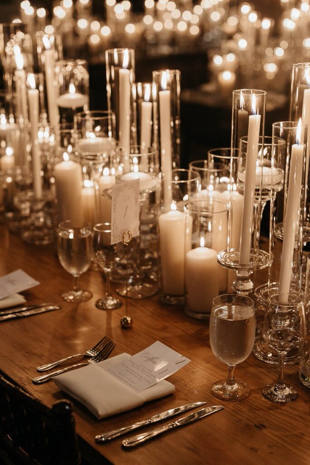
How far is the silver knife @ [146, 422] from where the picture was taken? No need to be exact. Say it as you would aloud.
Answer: One hundred forty-nine centimetres.
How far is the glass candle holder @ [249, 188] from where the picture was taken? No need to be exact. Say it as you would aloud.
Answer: One hundred sixty-two centimetres.
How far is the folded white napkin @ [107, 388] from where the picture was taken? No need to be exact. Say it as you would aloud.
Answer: One hundred fifty-five centimetres.
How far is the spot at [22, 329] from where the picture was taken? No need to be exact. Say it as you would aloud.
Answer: One hundred eighty centimetres.
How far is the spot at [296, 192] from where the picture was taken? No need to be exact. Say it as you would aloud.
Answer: One hundred fifty-seven centimetres.
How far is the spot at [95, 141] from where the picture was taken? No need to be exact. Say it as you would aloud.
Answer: Two hundred seven centimetres.
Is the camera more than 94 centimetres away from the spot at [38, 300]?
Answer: Yes.
